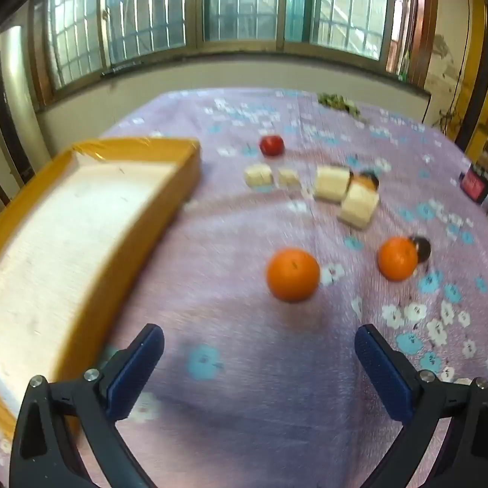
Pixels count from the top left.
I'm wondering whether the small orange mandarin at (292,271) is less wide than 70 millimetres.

Yes.

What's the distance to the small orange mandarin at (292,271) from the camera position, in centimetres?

About 14.0 centimetres.

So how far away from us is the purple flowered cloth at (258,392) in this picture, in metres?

Looks like 0.118 metres.

